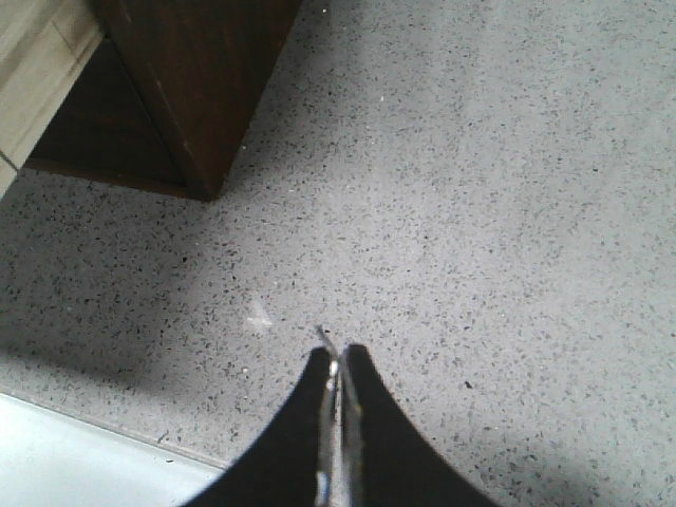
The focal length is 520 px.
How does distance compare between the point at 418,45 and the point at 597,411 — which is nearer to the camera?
the point at 597,411

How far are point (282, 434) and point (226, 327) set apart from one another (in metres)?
0.197

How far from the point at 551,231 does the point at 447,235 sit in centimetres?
5.7

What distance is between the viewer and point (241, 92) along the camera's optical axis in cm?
30.9

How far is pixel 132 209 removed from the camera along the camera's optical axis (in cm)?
30.7

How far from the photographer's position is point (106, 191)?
0.314 m

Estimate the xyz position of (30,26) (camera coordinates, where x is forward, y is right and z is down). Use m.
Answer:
(0.171, -0.102, -0.071)

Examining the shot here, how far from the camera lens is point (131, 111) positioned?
24.2 centimetres

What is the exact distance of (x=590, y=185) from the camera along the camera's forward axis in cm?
29.8

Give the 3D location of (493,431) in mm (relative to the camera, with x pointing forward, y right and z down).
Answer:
(237, 69, 86)

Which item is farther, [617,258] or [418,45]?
[418,45]

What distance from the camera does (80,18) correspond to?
0.191 metres

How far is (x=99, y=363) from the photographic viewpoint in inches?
10.34

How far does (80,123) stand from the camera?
26.3 cm

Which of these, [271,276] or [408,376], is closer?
[408,376]

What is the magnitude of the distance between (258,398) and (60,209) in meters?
0.169

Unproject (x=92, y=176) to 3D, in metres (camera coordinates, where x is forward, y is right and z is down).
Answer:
(0.315, -0.151, -0.040)

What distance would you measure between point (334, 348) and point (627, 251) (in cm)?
16.4

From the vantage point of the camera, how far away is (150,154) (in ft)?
0.894

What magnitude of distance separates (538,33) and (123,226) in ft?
0.993

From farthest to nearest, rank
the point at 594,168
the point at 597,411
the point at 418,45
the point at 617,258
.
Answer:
the point at 418,45
the point at 594,168
the point at 617,258
the point at 597,411

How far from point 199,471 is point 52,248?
0.154 meters

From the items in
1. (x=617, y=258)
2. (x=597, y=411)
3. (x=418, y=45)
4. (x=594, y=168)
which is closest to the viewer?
(x=597, y=411)
